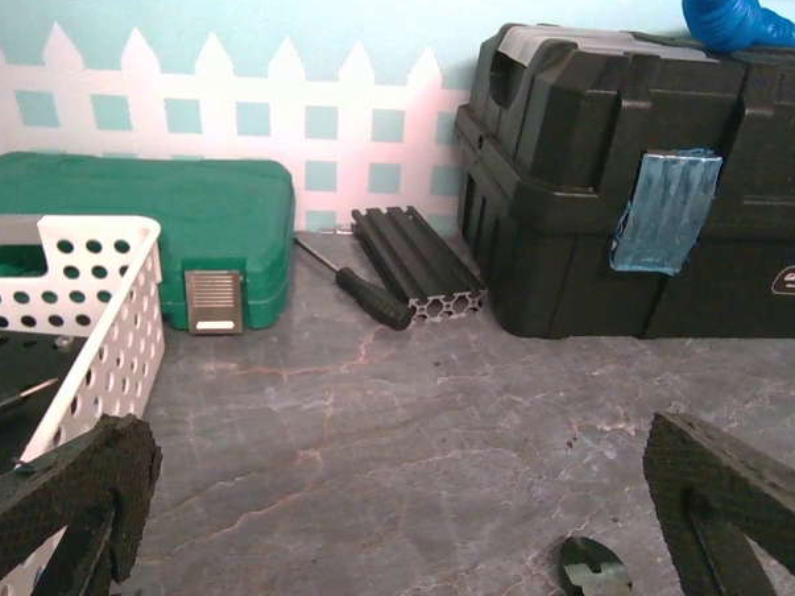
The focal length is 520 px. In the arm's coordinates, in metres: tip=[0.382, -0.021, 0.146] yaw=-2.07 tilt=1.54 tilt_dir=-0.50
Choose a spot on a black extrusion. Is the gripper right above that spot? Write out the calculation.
Black extrusion: pixel (415, 269)
Spot straight below the gripper: below the picture
Offset right in the picture ≈ 0.009 m
Offset up in the picture ≈ 0.291 m
Picture right, in the arm's axes = (cos(yaw), sin(yaw)) = (cos(-2.07), sin(-2.07)) = (-0.479, -0.878)
Picture up, in the arm's axes = (-sin(yaw), cos(yaw)) = (0.878, -0.479)
Move = offset right × picture right + offset up × picture up = 0.009 × (-0.479, -0.878) + 0.291 × (0.878, -0.479) = (0.251, -0.147) m
Target = tip + move = (0.382, -0.021) + (0.251, -0.147) = (0.633, -0.168) m
Distance to move = √(0.251² + (-0.147)²) = 0.291 m
Lined up (within 0.02 m)? 0.291 ≥ 0.02, so no
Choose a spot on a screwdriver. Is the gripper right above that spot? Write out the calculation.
Screwdriver: pixel (361, 285)
Spot straight below the gripper: below the picture
Offset right in the picture ≈ -0.032 m
Offset up in the picture ≈ 0.275 m
Picture right, in the arm's axes = (cos(yaw), sin(yaw)) = (cos(-2.07), sin(-2.07)) = (-0.479, -0.878)
Picture up, in the arm's axes = (-sin(yaw), cos(yaw)) = (0.878, -0.479)
Move = offset right × picture right + offset up × picture up = -0.032 × (-0.479, -0.878) + 0.275 × (0.878, -0.479) = (0.257, -0.104) m
Target = tip + move = (0.382, -0.021) + (0.257, -0.104) = (0.639, -0.125) m
Distance to move = √(0.257² + (-0.104)²) = 0.277 m
Lined up (within 0.02 m)? 0.277 ≥ 0.02, so no
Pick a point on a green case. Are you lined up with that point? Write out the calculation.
Green case: pixel (224, 211)
Spot straight below the gripper: below the picture
Offset right in the picture ≈ -0.138 m
Offset up in the picture ≈ 0.299 m
Picture right, in the arm's axes = (cos(yaw), sin(yaw)) = (cos(-2.07), sin(-2.07)) = (-0.479, -0.878)
Picture up, in the arm's axes = (-sin(yaw), cos(yaw)) = (0.878, -0.479)
Move = offset right × picture right + offset up × picture up = -0.138 × (-0.479, -0.878) + 0.299 × (0.878, -0.479) = (0.329, -0.022) m
Target = tip + move = (0.382, -0.021) + (0.329, -0.022) = (0.711, -0.043) m
Distance to move = √(0.329² + (-0.022)²) = 0.330 m
Lined up (within 0.02 m)? 0.330 ≥ 0.02, so no
